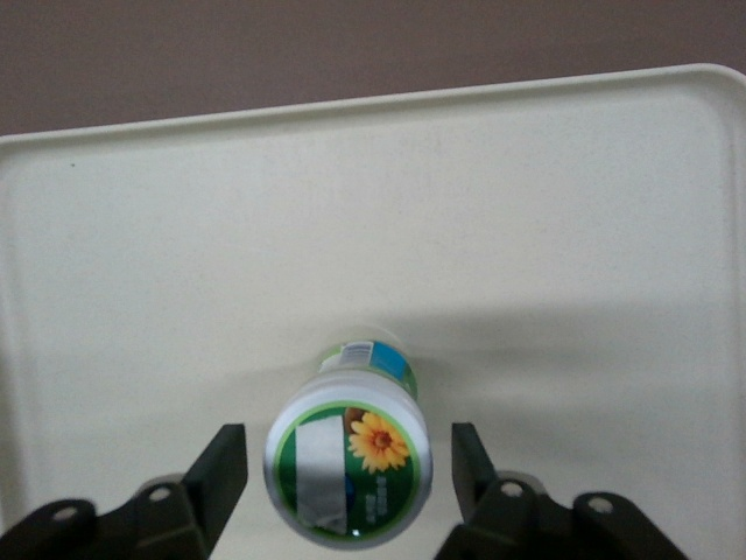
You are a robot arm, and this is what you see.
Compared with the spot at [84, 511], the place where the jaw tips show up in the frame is higher.
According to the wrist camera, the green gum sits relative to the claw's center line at 0.6cm down.
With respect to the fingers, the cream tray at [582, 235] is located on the right.
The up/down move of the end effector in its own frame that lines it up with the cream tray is 6.7cm up.
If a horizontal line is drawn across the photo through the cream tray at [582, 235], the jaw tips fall below it.
